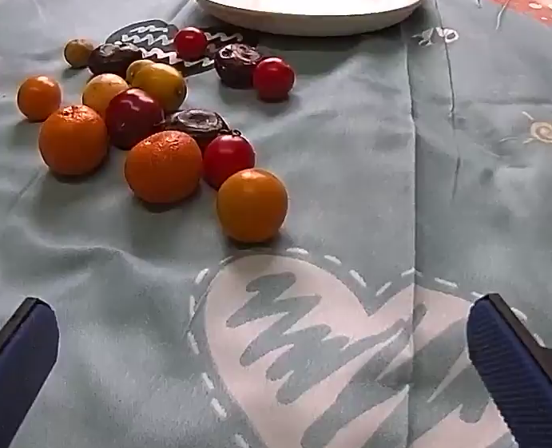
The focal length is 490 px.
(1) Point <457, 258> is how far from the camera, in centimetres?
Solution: About 24.0 centimetres.
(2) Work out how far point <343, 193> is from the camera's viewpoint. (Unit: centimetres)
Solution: About 27.5 centimetres.
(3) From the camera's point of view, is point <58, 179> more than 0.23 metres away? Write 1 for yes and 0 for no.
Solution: 1
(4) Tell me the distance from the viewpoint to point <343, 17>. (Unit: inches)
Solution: About 15.4 inches.
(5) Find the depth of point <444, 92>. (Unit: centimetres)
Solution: About 35.3 centimetres.
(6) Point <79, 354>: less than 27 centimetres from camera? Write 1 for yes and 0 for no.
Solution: 1
